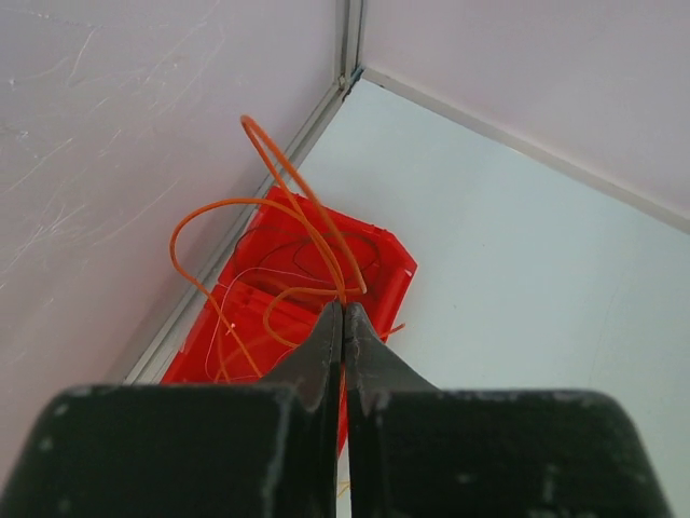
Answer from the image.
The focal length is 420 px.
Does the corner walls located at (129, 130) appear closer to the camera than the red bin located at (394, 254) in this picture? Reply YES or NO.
YES
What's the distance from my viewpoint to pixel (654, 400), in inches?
18.7 in.
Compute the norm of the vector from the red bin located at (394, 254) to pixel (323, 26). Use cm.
Best guess: 30.6 cm.
